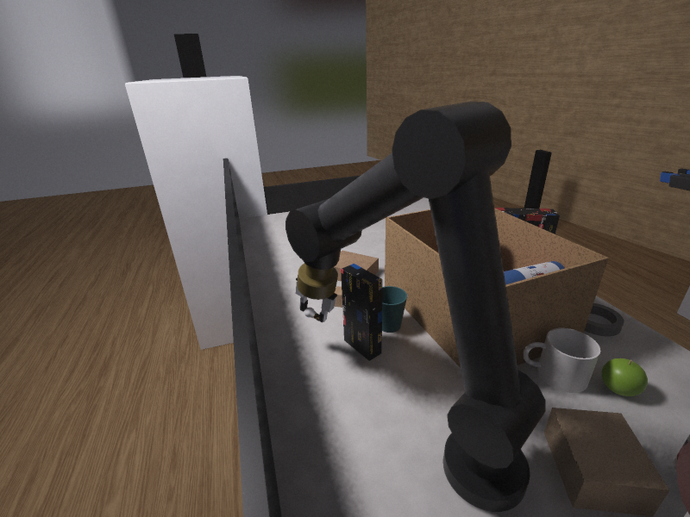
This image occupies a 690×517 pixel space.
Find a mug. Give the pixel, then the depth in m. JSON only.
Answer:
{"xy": [563, 365], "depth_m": 0.698}

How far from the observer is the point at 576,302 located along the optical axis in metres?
0.767

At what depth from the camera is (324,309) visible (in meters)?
0.768

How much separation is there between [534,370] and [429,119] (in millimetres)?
628

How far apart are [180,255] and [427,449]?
136.3 cm

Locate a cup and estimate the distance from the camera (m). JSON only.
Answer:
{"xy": [392, 310], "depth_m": 0.854}

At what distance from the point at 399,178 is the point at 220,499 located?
1.275 metres

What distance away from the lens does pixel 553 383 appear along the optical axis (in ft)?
2.385

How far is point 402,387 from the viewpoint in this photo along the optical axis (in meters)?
0.744

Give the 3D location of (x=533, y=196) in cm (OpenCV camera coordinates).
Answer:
(134.9, -44.8, 261.8)

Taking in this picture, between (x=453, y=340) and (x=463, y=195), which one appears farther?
(x=453, y=340)

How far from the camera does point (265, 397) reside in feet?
2.405

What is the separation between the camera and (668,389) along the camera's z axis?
71.5cm

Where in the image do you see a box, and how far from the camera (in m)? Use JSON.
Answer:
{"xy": [362, 310], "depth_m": 0.768}

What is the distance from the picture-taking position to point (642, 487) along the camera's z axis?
494 millimetres

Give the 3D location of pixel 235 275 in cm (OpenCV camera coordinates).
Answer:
(-19.2, 2.9, 63.8)

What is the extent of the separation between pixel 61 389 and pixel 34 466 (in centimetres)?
39.4

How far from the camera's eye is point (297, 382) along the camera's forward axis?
766mm

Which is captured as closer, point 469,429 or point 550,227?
point 469,429

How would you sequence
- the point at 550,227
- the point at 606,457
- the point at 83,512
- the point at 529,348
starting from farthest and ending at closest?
the point at 83,512 → the point at 550,227 → the point at 529,348 → the point at 606,457
